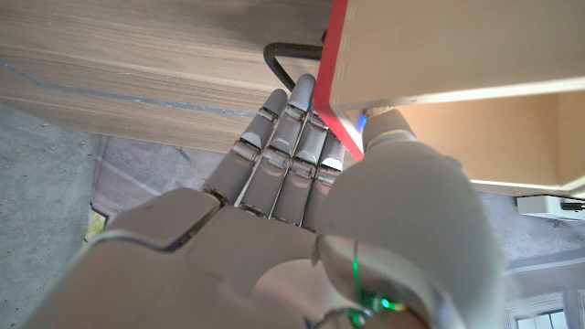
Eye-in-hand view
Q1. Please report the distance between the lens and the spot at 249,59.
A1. ~0.21 m.

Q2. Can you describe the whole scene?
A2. A grey mechanical hand with jointed fingers is at the edge of an open, light wooden box with a red rim. Behind it are a wood-grain surface and a dark curved handle. A grey floor is visible on the left, and small green lights glow near the bottom of the hand.

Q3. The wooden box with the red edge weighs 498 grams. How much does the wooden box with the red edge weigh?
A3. 498 grams

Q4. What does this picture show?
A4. A grey robotic hand is reaching to the edge of a light wooden box with a red edge.

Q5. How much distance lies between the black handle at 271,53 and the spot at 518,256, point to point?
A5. ~0.82 m.

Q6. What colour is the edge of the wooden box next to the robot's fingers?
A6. The edge of the box is red.

